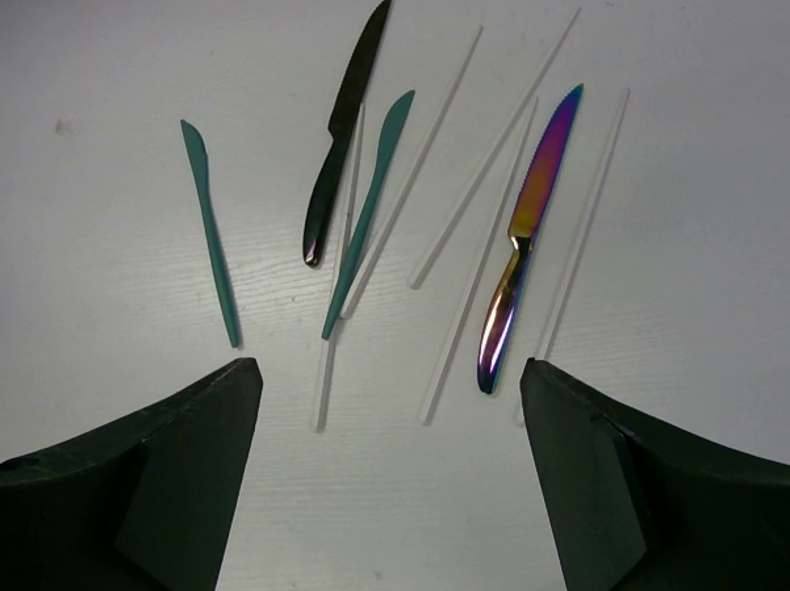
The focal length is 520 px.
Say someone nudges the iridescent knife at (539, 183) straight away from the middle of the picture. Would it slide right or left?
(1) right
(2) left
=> 1
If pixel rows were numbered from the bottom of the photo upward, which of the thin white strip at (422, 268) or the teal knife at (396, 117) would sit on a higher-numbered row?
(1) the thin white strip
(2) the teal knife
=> 2
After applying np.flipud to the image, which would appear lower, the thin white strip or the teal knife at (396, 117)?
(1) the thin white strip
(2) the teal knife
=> 2
